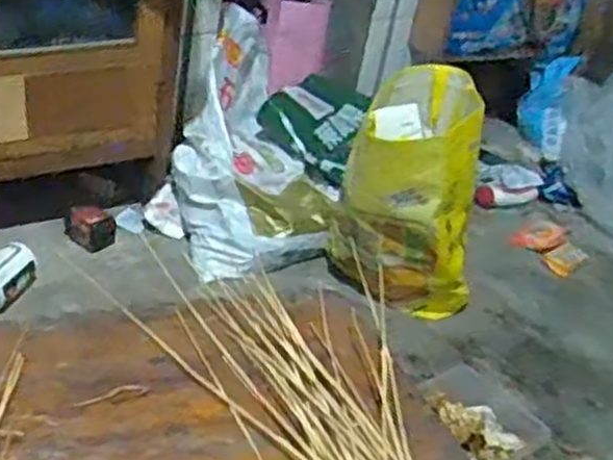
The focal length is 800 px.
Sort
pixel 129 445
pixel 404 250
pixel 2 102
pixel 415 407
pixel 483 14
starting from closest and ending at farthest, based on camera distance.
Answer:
1. pixel 129 445
2. pixel 415 407
3. pixel 2 102
4. pixel 404 250
5. pixel 483 14

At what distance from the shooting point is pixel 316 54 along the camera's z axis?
6.756 feet

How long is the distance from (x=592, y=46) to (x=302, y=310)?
1491 millimetres

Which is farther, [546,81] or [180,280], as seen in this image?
[546,81]

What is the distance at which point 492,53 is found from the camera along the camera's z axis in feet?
6.567

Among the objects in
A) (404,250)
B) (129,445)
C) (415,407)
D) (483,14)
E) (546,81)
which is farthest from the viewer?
(546,81)

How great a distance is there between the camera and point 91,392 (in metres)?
0.812

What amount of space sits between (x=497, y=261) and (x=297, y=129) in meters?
0.529

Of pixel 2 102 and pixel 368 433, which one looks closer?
pixel 368 433

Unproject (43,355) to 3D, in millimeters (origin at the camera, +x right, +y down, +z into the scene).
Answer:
(-286, 136, 832)

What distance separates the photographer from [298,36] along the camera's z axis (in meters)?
2.044

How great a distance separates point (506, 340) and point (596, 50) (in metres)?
0.968

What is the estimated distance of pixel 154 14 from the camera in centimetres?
140.4

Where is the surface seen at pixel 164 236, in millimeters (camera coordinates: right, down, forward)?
(-291, 14, 1596)

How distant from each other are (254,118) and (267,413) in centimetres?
114.9

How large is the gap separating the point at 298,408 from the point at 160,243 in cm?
81.6

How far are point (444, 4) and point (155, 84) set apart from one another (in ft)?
2.760

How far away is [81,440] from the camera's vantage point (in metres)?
0.753

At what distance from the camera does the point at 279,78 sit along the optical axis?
2.099 meters

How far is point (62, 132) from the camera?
56.12 inches

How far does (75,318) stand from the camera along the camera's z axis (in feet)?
2.914

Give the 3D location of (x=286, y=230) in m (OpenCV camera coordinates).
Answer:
(-0.043, 0.002, 1.548)

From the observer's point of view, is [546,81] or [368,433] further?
[546,81]
